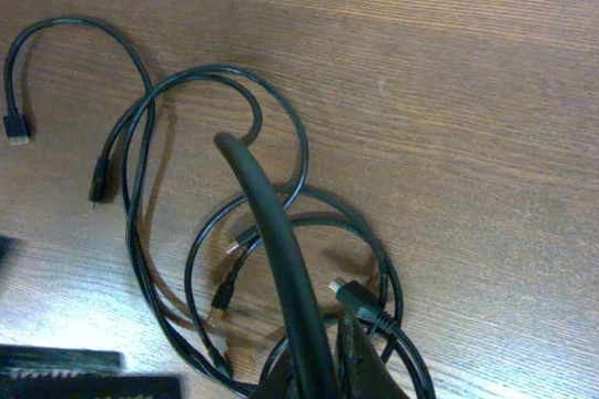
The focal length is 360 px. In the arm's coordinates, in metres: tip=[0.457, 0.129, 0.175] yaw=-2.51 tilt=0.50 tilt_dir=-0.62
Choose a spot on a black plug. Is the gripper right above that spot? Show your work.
Black plug: pixel (17, 123)
Spot straight below the gripper: (373, 256)
Gap right in the image ≈ -0.325 m
Gap up in the image ≈ 0.111 m
Image right, in the arm's axes = (cos(yaw), sin(yaw)) = (cos(-2.51), sin(-2.51)) = (-0.807, -0.590)
Image up, in the arm's axes = (-sin(yaw), cos(yaw)) = (0.590, -0.807)
Move = gap right * image right + gap up * image up = -0.325 * (-0.807, -0.590) + 0.111 * (0.590, -0.807) = (0.328, 0.102) m
Goal = tip + move = (0.457, 0.129) + (0.328, 0.102) = (0.785, 0.231) m
Length of the move = sqrt(0.328^2 + 0.102^2) = 0.343 m
Lined up (within 0.02 m)? 0.343 >= 0.02, so no
